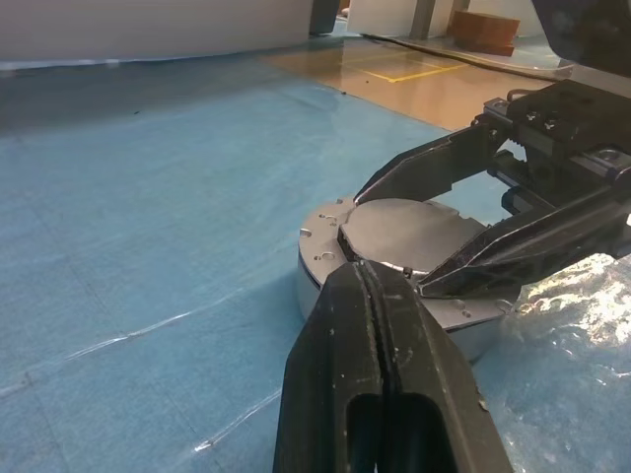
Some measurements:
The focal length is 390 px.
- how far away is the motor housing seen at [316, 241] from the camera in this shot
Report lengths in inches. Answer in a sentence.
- The depth of the motor housing seen at [316, 241] is 6.5 in.
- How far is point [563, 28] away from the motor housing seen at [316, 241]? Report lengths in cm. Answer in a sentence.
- The vector from point [563, 28] to the motor housing seen at [316, 241] has a length of 12.1 cm.
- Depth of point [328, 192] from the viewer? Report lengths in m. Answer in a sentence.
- The camera sees point [328, 192] at a depth of 0.282 m.
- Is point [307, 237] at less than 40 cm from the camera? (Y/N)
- Y
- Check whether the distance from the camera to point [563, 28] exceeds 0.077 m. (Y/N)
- Y
